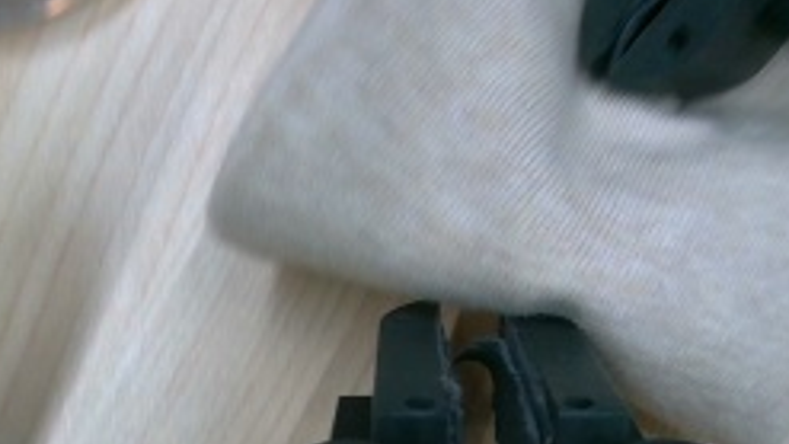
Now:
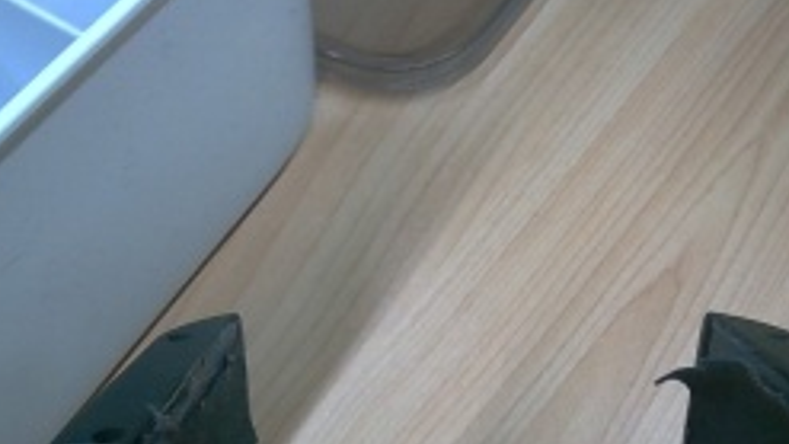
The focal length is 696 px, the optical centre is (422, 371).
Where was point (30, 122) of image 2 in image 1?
out of view
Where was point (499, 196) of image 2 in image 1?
[210, 181]
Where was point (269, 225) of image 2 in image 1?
out of view
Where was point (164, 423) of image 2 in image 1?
on the gripper
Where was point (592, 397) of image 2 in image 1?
out of view
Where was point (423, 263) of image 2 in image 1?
[102, 324]
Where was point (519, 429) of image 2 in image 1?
out of view
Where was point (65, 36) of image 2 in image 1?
out of view
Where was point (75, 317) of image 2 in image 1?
out of view
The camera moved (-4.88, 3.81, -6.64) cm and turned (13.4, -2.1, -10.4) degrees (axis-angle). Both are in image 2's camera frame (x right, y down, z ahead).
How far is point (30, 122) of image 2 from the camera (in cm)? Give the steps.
In image 1: out of view, so can't triangulate
Depth ≈ 9.9 cm
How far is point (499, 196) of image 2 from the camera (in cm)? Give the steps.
In image 1: (210, 181)
Lens distortion: small
Corrected for the turn = (210, 181) rotated by (-13.4, 2.1, 10.4) degrees = (267, 318)
Parallax in x = 267 − 499 = -232 px
Pixels from centre = 267 − 422 = -155 px
Depth = (focal length × move right − pixels from centre × move ahead) ÷ parallax = (696 × (-4.88) − (-155) × (-6.64)) ÷ (-232) = (-3396.48 − 1029.2) ÷ (-232) = -4425.68 ÷ (-232) = 19.1 cm
